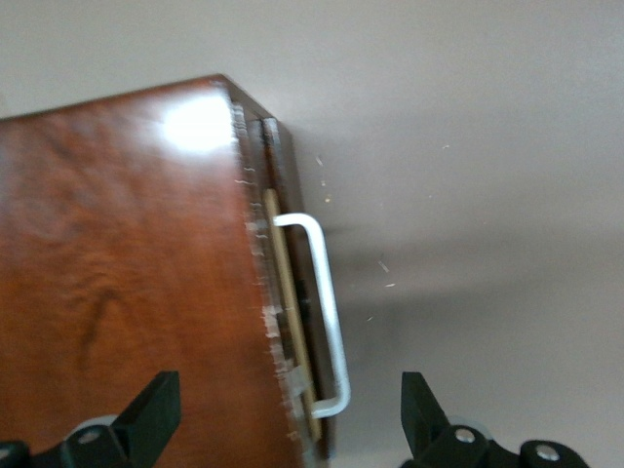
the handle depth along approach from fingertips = 5.1 in
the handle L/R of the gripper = Right
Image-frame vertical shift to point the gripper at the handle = Down
